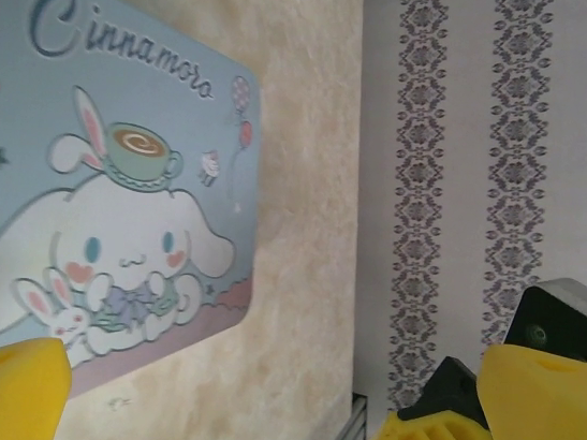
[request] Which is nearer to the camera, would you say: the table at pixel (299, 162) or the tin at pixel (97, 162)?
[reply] It looks like the tin is nearer.
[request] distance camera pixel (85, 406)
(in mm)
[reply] 219 millimeters.
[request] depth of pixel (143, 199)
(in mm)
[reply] Depth: 150 millimeters.
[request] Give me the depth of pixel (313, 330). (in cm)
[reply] Around 50.0 centimeters.
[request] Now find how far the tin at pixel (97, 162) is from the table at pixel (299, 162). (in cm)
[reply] Close to 32.0 centimeters.
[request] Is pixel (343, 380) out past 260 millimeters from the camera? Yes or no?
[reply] Yes
